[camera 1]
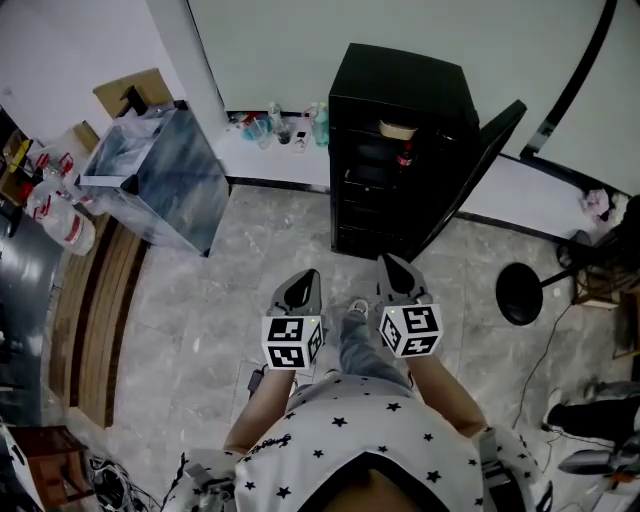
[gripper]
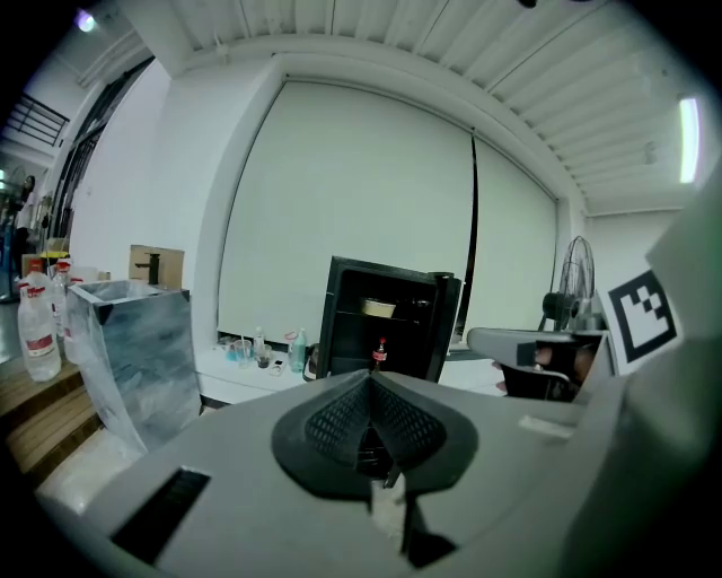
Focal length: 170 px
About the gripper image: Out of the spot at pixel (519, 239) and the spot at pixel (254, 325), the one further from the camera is the spot at pixel (519, 239).
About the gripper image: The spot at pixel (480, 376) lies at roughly 1252 millimeters from the camera.
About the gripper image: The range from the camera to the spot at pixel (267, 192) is 924 millimeters.
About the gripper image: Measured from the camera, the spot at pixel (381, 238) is 1086 millimeters away.
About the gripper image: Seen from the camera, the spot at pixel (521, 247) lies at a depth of 1369 millimeters.
